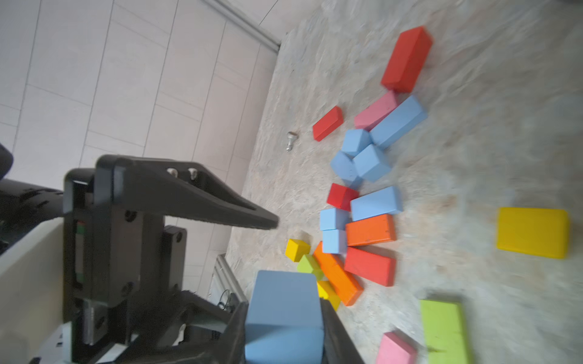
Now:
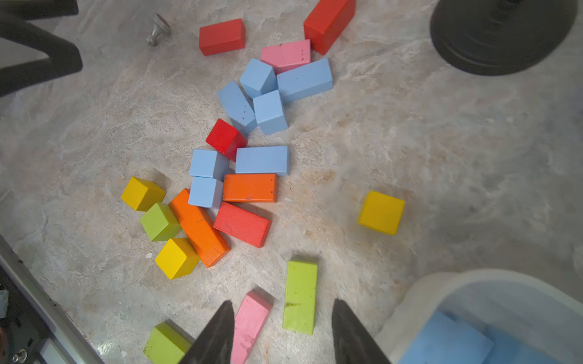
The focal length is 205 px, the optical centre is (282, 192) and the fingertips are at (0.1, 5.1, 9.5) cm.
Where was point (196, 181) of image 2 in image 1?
[324, 234]
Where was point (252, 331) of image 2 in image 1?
out of view
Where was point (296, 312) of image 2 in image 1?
[443, 360]
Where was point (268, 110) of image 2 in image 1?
[366, 163]
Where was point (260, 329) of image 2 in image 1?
out of view
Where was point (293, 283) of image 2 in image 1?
[431, 325]
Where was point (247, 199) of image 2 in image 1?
[366, 241]
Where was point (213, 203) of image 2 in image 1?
[340, 250]
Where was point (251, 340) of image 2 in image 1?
out of view
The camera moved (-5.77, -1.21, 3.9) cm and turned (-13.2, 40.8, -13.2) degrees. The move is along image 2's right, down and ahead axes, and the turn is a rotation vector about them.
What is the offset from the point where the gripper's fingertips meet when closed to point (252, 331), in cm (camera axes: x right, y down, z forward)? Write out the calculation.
Same point in image 1: out of view, so can't triangulate
Estimated depth ≈ 20.7 cm
Right of the camera ≈ -3.1 cm
Down from the camera ≈ 13.1 cm
From the fingertips = (right, down, depth) - fingertips = (-3.1, 13.1, 20.7) - (0.1, 5.1, 9.5) = (-3.2, 8.0, 11.2) cm
Between the fingers? no
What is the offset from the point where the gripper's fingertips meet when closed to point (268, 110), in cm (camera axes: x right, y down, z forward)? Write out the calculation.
Same point in image 1: (366, 163)
Lens distortion: small
Without the rotation = (366, 163) rotated by (13.2, -40.8, 13.2) degrees = (225, 116)
Parallax in x = 225 - 268 = -43 px
Pixels from centre = 225 - 282 = -57 px
Depth = (focal length * move right - pixels from centre * move ahead) / parallax = (205 * (-5.77) - (-57) * 3.9) / (-43) = (-1182.85 - (-222.3)) / (-43) = -960.55 / (-43) = 22.3 cm
Right of the camera ≈ -1.6 cm
Down from the camera ≈ -8.4 cm
From the fingertips = (right, down, depth) - fingertips = (-1.6, -8.4, 22.3) - (0.1, 5.1, 9.5) = (-1.7, -13.5, 12.8) cm
Between the fingers? no
